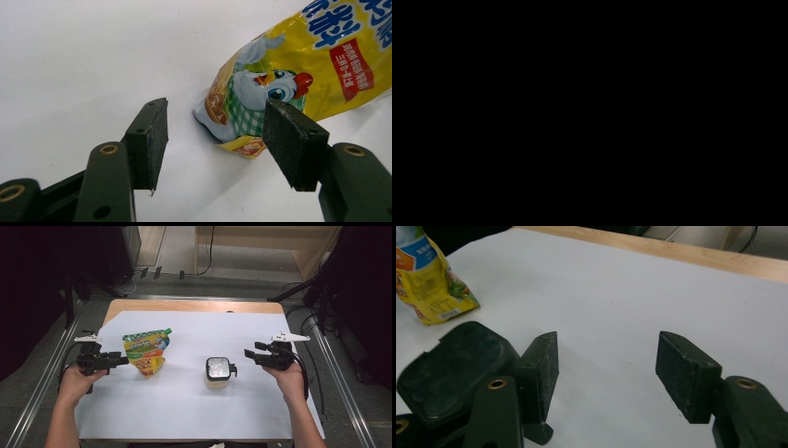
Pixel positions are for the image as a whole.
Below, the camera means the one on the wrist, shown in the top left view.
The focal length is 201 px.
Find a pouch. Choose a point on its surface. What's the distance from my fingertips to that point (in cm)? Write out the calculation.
Where the fingertips would meet: at (214, 122), depth ≈ 11.2 cm
Pouch: at (295, 59), depth ≈ 12.2 cm
Ahead = object depth − fingertip depth = 12.2 − 11.2 = 1.0 cm
Right of the fingertips ≈ 5.1 cm
Down from the fingertips ≈ -3.8 cm
Straight-line distance = √(ahead² + right² + down²) = √(1.0² + 5.1² + (-3.8)²) = 6.4 cm
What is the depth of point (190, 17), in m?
0.25
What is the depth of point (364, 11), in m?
0.10
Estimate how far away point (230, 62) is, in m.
0.16
